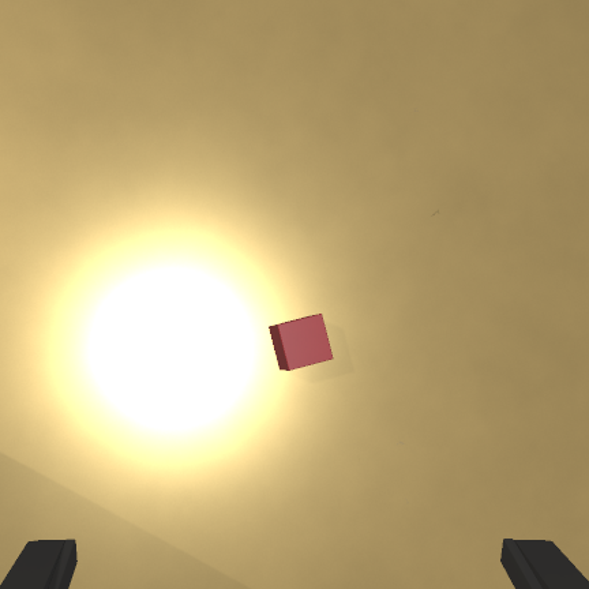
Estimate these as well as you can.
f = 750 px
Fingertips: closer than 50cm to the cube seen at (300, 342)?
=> Yes
